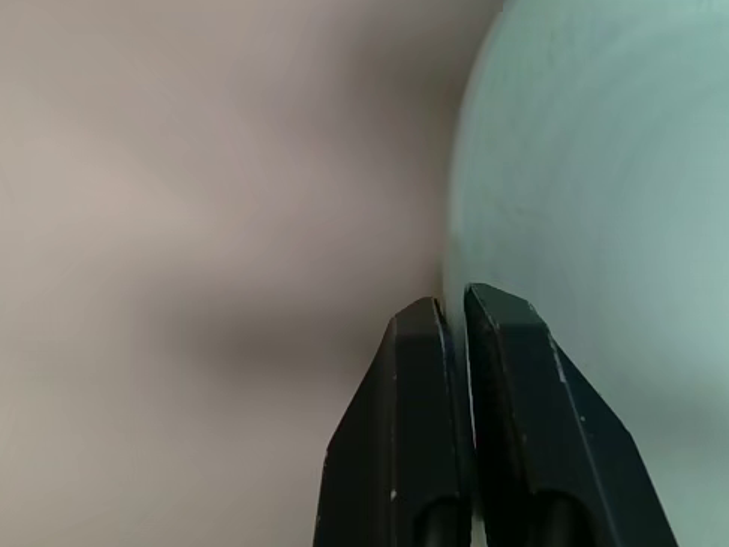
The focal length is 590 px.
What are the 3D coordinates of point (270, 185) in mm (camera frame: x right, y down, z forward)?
(-20, -19, 126)

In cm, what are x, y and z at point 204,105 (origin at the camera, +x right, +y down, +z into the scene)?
(-3.4, -3.6, 12.9)

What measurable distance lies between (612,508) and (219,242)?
3.62 inches

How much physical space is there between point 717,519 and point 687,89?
92 mm

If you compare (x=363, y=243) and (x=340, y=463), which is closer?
(x=340, y=463)

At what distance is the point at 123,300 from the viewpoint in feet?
0.397

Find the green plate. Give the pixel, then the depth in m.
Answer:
(675,218), 0.122 m

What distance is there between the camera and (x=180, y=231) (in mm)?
124

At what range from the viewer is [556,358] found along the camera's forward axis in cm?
7.2

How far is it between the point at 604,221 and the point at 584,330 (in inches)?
0.91

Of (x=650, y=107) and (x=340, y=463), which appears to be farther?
(x=650, y=107)

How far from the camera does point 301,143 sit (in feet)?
0.421

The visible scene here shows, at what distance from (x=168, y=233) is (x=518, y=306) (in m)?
0.075

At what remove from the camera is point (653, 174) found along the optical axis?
0.402ft

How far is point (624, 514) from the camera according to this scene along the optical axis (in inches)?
2.29

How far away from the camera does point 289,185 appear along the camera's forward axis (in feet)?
0.418

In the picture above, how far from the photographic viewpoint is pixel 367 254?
12.4 centimetres
